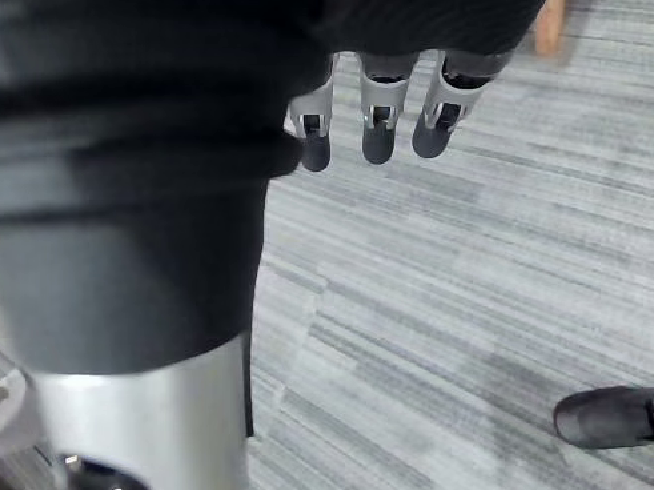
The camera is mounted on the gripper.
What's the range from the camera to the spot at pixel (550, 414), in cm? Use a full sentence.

The depth of the spot at pixel (550, 414) is 50.2 centimeters.

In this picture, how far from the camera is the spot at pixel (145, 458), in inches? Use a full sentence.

From where the picture was taken, the spot at pixel (145, 458) is about 2.3 inches away.

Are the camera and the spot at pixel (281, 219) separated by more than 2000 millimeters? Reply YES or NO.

NO.

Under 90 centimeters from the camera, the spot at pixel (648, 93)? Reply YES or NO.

YES.

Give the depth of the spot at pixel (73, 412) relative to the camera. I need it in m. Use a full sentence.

In camera coordinates, the spot at pixel (73, 412) has a depth of 0.057 meters.

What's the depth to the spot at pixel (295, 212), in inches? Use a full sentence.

The distance between the lens and the spot at pixel (295, 212) is 28.0 inches.

